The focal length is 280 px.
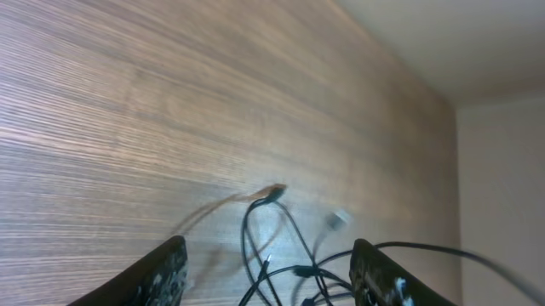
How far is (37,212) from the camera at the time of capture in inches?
8.74

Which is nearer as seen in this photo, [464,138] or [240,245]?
[240,245]

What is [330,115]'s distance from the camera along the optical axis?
0.481 meters

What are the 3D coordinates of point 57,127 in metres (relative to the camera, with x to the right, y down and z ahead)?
(-0.187, -0.023, 0.236)

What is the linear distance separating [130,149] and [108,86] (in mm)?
64

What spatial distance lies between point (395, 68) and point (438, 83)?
20.9cm

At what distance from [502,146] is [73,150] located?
1.013m

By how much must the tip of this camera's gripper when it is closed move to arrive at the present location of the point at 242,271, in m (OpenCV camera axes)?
(-0.037, 0.111, 0.242)

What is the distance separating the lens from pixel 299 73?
17.41 inches

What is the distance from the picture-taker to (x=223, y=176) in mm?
335

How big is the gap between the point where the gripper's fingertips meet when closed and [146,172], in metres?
0.224

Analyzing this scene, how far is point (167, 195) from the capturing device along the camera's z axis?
0.289 meters

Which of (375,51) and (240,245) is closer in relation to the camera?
(240,245)

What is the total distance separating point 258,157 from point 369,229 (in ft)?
0.937

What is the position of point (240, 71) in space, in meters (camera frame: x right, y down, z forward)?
(-0.044, -0.109, 0.368)

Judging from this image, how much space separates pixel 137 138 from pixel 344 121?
0.353 meters

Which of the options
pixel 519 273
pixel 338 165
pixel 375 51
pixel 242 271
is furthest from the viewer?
pixel 519 273

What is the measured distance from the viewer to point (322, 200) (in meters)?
0.444

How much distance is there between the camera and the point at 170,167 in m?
0.295

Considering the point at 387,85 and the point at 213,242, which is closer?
the point at 213,242

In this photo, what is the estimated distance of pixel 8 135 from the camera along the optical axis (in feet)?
0.710

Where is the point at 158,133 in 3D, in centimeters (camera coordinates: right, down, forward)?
(-12.1, -2.2, 29.1)

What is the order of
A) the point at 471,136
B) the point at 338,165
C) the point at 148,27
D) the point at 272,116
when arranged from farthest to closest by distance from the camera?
1. the point at 471,136
2. the point at 338,165
3. the point at 272,116
4. the point at 148,27

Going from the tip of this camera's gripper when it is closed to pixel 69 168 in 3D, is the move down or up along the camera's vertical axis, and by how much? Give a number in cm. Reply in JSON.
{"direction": "up", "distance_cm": 2.0}

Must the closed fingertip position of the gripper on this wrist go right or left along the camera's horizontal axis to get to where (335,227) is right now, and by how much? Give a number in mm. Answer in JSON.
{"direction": "right", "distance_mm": 103}

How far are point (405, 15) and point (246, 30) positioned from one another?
0.370 meters

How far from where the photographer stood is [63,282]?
22.8 centimetres
